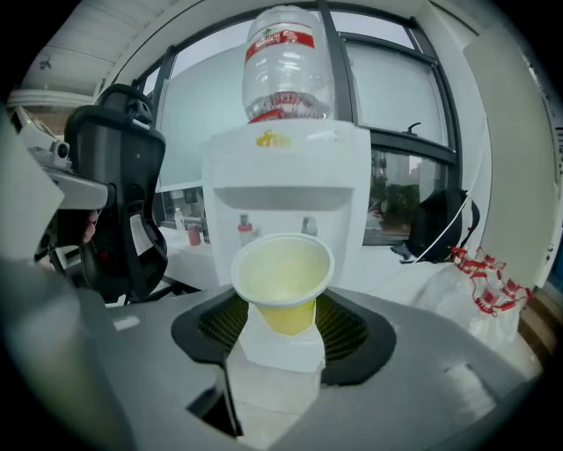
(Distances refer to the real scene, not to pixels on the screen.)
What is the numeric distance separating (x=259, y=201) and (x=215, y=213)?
8.7 cm

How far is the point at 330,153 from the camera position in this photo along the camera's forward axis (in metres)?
0.17

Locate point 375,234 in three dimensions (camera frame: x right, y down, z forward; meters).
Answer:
(0.637, 0.080, 0.799)

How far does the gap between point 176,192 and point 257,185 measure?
128.8 centimetres

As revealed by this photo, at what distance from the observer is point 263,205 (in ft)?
0.78

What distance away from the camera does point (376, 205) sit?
2.582ft

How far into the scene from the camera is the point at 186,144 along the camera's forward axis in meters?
0.87

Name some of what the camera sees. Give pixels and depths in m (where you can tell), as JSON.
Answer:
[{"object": "white water dispenser", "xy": [281, 175]}, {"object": "cup", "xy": [283, 282], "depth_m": 0.103}]

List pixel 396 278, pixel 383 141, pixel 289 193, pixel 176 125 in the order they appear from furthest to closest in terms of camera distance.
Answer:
pixel 176 125
pixel 383 141
pixel 396 278
pixel 289 193

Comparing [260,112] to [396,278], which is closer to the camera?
[260,112]

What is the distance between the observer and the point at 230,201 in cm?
24.4

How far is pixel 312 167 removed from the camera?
0.18 metres

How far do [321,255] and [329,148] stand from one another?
0.509 ft

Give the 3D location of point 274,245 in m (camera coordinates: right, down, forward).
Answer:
(-0.006, 0.018, 0.106)

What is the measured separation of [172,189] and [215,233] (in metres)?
1.24

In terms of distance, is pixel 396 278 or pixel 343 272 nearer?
pixel 343 272

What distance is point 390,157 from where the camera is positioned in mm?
671

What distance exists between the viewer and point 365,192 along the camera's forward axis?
179 mm
